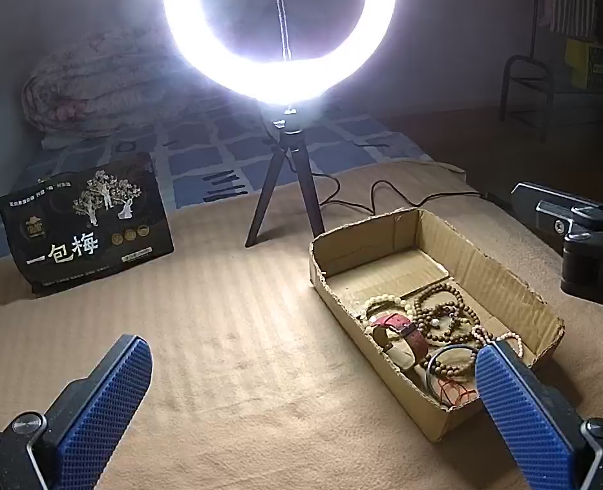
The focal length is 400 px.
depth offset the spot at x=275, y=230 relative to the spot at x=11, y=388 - 23.8cm
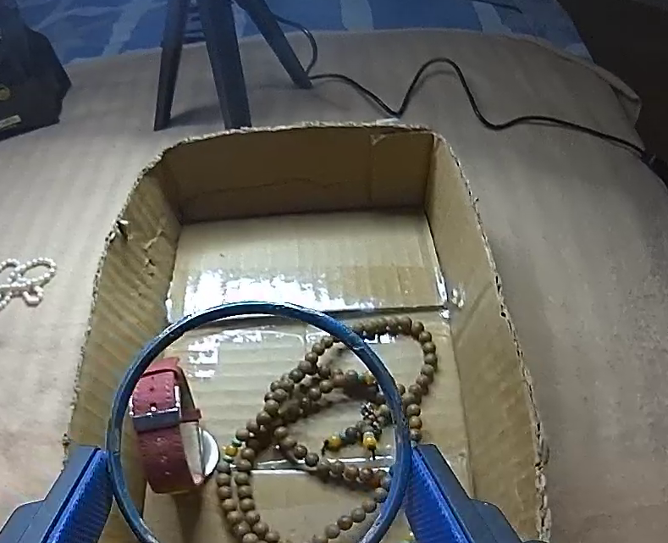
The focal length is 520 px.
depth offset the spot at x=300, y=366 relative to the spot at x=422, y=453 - 13.9cm
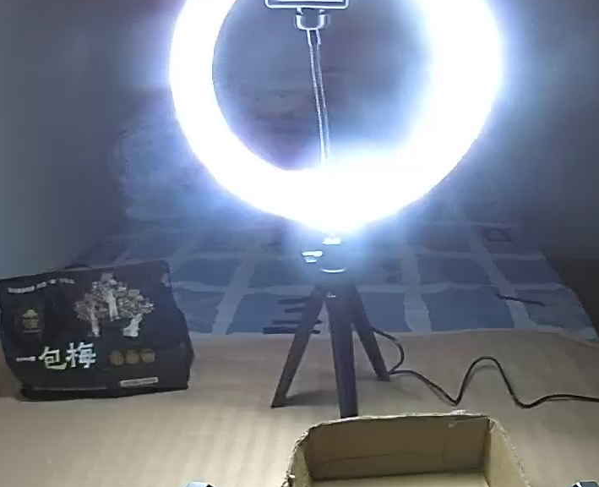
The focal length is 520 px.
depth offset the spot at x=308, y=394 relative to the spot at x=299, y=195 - 11.6cm
